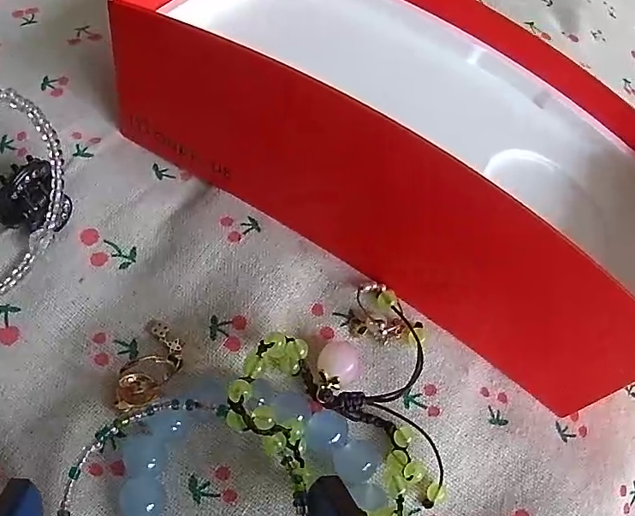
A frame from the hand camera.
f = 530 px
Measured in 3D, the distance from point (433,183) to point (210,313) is 2.8 inches.
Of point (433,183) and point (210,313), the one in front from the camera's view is point (433,183).
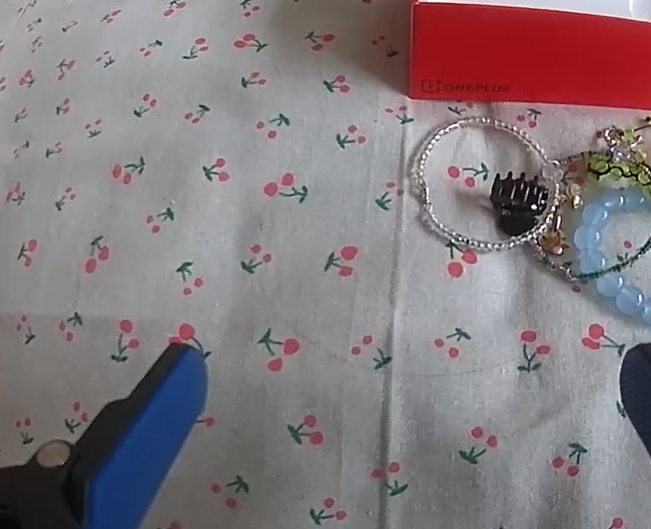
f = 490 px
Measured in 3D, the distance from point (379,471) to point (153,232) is 5.2 inches.
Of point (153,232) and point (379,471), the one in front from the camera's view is point (379,471).
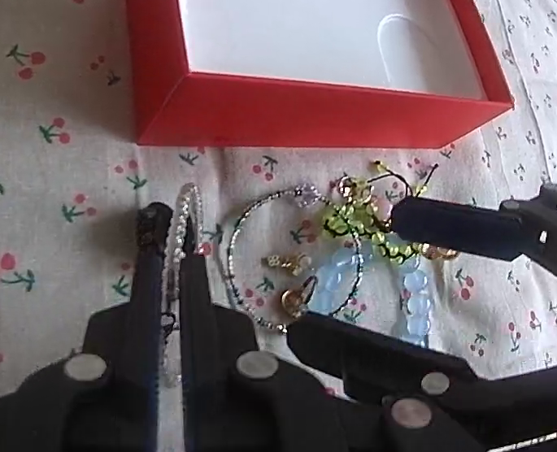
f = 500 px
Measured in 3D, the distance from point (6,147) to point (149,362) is 4.6 inches.
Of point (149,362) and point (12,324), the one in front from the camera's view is point (149,362).
